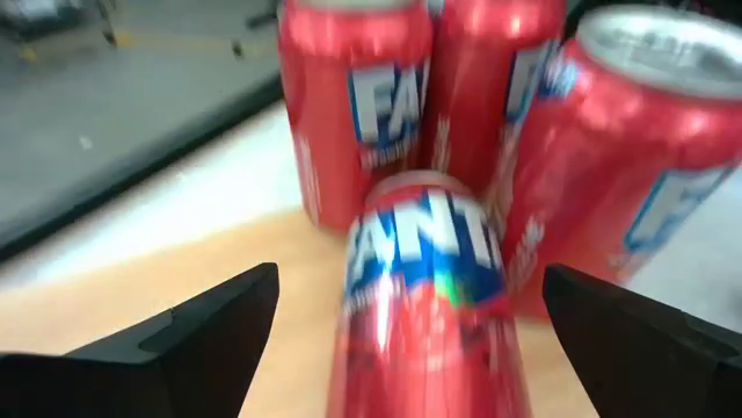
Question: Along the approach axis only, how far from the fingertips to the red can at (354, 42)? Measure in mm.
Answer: 49

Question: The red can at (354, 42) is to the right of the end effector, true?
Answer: nope

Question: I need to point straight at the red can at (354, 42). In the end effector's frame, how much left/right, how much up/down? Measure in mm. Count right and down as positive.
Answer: [-18, -67]

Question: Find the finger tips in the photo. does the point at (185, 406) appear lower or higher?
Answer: lower

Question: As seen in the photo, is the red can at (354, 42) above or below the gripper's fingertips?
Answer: above

